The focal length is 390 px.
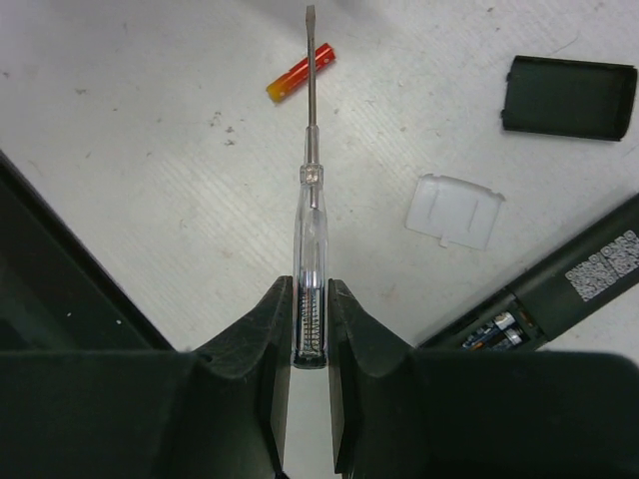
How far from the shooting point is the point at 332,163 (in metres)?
0.230

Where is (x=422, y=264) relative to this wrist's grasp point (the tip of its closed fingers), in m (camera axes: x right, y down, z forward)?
(0.064, -0.003, 0.080)

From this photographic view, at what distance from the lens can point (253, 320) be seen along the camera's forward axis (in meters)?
0.099

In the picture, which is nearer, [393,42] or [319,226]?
[319,226]

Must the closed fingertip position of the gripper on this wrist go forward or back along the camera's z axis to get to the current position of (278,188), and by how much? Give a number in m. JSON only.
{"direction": "forward", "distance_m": 0.085}

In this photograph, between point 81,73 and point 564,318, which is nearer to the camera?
point 564,318

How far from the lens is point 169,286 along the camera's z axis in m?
0.246

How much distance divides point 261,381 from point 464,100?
0.694 ft

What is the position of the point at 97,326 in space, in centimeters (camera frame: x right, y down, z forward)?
(-14.3, 5.7, 25.3)

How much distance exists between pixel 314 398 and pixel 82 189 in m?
0.196

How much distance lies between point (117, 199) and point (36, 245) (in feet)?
0.211

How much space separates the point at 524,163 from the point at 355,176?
0.095 m

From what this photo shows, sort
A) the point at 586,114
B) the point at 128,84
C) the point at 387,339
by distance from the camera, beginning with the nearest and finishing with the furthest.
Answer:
the point at 387,339
the point at 586,114
the point at 128,84

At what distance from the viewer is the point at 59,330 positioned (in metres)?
0.255

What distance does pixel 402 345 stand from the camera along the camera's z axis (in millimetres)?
85

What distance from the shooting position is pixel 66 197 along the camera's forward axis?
248 millimetres

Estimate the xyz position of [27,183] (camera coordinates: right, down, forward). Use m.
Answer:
(-0.187, -0.035, 0.250)

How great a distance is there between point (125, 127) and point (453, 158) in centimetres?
19.8

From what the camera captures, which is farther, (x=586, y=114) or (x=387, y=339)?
(x=586, y=114)

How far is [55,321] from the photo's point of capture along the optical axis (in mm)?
255

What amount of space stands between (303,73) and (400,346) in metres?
0.183

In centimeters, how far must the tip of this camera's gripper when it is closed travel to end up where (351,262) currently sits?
8.8

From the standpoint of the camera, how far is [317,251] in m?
0.139

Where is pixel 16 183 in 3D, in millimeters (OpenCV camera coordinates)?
(-194, -36, 250)

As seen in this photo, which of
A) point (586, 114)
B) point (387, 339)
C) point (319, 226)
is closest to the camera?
point (387, 339)

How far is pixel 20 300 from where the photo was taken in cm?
25.4

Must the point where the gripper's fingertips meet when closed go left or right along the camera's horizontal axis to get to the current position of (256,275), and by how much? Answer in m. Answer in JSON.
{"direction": "left", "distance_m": 0.034}
